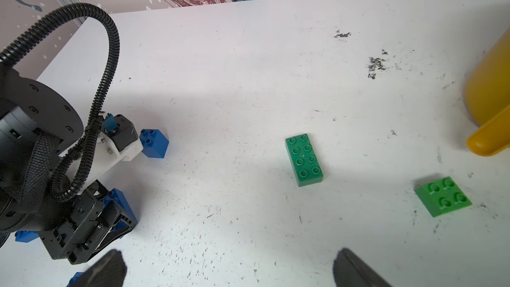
Question: If a laser pointer's dot moved from the small blue brick at (155, 143) to the green oblong studded brick at (305, 167) on a screen displaying this picture, would it travel left or right?
Answer: right

Question: If air were blown at the small blue brick at (155, 143) from the photo's middle outward, which way would the small blue brick at (155, 143) be pushed, left or right?
Answer: left

